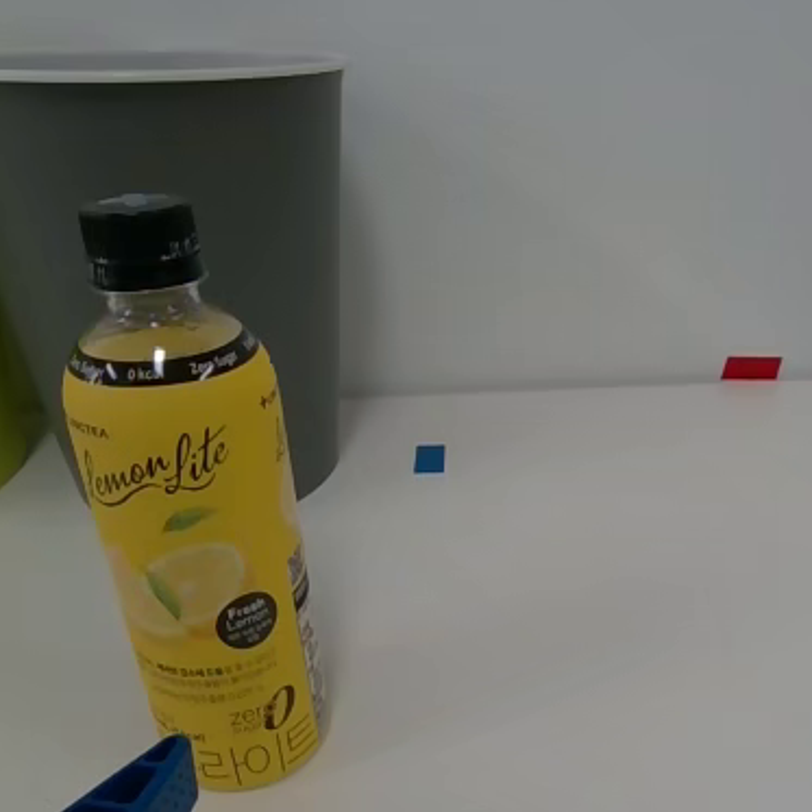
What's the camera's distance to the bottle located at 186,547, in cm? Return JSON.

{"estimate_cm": 25.7}

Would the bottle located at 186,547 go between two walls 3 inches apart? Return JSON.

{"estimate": true}

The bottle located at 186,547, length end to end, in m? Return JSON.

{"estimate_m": 0.205}

